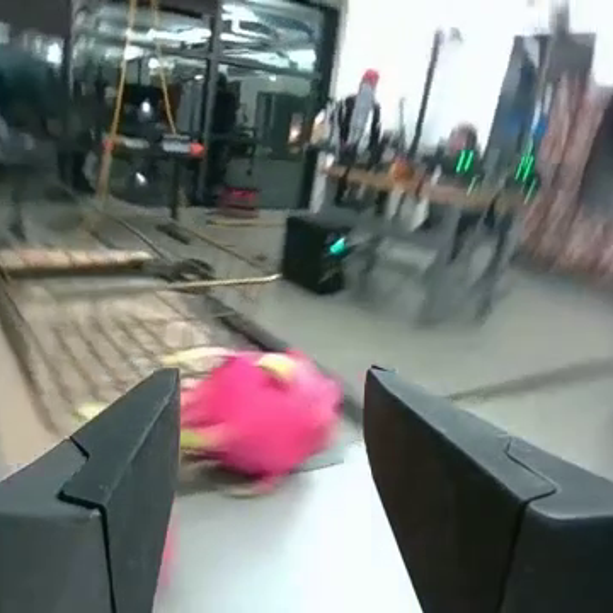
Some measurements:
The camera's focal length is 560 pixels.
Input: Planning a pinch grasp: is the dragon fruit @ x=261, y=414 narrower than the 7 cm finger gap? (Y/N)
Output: N.
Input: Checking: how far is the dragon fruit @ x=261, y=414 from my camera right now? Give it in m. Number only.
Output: 0.363
